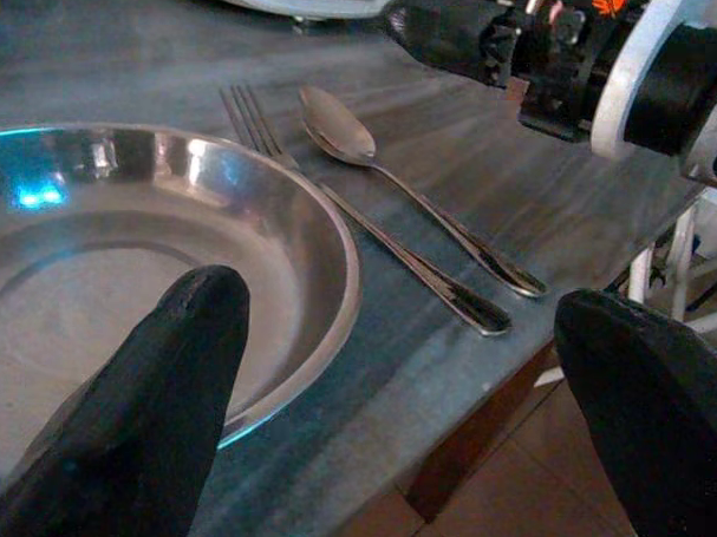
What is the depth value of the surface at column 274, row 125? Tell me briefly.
30.1 cm from the camera.
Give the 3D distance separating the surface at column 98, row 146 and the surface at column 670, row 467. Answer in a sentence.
The distance is about 21.1 cm.
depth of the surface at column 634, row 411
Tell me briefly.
Close to 7.3 cm.
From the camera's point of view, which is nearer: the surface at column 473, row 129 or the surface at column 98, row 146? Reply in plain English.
The surface at column 98, row 146, by the look of it.
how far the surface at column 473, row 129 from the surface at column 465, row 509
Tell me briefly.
Around 76.9 cm.
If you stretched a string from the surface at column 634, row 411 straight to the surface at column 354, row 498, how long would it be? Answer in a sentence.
It's about 8.9 cm.
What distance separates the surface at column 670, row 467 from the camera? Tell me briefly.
About 6.5 cm from the camera.
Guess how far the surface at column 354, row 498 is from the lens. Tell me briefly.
About 13.7 cm from the camera.
